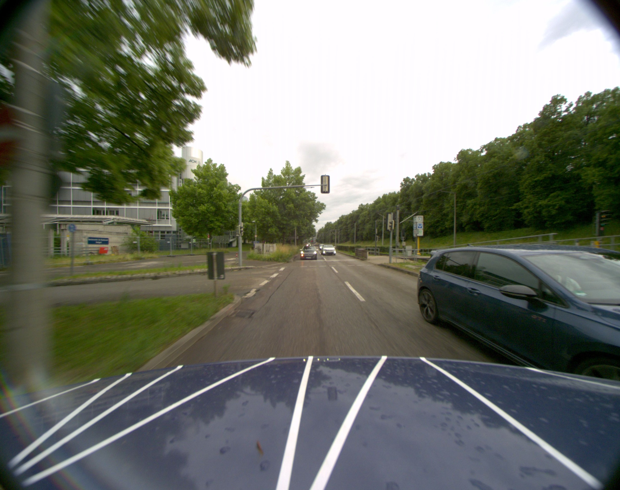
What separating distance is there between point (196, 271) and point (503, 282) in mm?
13153

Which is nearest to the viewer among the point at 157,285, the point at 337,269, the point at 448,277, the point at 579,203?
the point at 448,277

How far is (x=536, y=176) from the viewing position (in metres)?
28.7

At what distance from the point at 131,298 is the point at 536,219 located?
4447 centimetres

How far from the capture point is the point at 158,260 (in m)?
18.7

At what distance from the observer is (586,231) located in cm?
2444

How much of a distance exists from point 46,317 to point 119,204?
9.31 feet

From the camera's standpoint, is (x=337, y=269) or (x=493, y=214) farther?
(x=493, y=214)

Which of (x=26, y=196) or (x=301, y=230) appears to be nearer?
(x=26, y=196)

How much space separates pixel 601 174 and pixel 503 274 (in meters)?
33.1

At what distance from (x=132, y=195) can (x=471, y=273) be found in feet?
26.6

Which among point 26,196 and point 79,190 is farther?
point 79,190

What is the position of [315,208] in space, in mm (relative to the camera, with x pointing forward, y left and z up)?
(28729, -512, 5116)

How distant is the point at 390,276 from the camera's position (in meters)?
10.6

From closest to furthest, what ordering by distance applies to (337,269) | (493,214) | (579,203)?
1. (337,269)
2. (579,203)
3. (493,214)

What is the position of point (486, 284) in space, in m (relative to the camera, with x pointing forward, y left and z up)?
(4.05, -3.27, -0.69)

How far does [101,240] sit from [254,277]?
25.5m

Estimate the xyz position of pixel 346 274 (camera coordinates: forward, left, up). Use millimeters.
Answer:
(11756, -1921, -1452)

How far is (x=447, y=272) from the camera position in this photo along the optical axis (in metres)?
4.38

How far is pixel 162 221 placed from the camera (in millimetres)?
44452

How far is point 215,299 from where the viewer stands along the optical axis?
18.9 ft

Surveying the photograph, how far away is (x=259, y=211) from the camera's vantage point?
24.3m

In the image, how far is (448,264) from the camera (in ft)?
12.4
